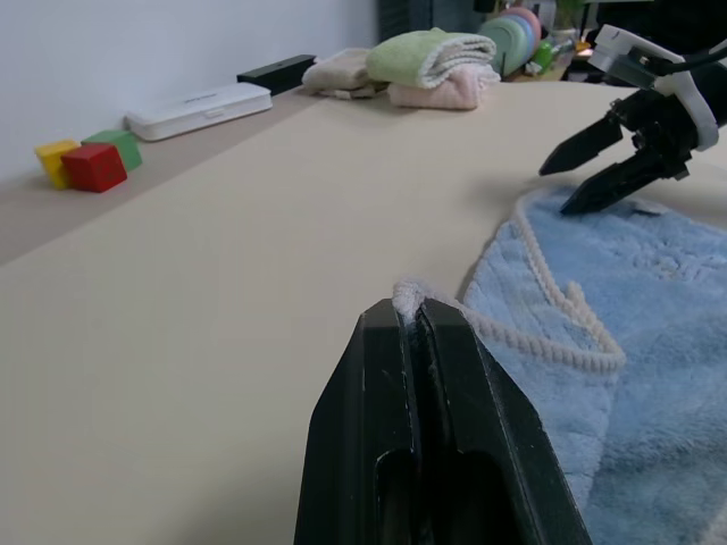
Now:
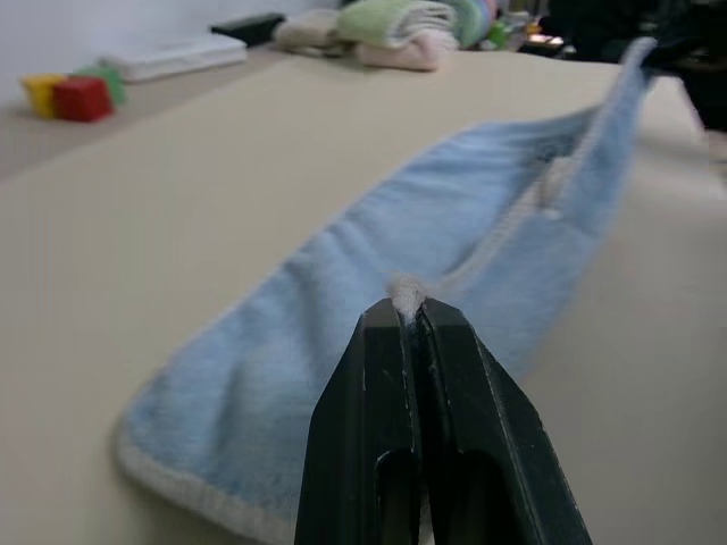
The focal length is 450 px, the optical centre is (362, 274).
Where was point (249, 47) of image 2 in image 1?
[274, 94]
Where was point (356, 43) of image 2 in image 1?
[387, 83]
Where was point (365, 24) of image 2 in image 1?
[396, 63]
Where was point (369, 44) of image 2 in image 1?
[401, 85]
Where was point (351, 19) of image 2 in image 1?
[382, 59]
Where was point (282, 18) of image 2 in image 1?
[312, 60]
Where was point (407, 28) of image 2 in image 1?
[442, 65]
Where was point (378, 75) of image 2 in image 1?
[411, 117]
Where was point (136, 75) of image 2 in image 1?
[156, 134]
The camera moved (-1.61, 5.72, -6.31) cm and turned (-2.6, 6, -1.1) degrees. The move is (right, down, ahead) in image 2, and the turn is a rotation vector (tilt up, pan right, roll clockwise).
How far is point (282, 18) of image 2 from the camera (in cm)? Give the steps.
Same point in image 1: (312, 60)
Lens distortion: small
Without the rotation = (312, 60) rotated by (2.6, -6, 1.1) degrees = (266, 29)
Shift in x = 266 - 282 = -16 px
Pixels from centre = 266 - 362 = -96 px
Depth = (focal length · move right - pixels from centre · move ahead) / shift = (450 · (-1.61) - (-96) · (-6.31)) / (-16) = (-724.5 - 605.76) / (-16) = -1330.26 / (-16) = 83.1 cm
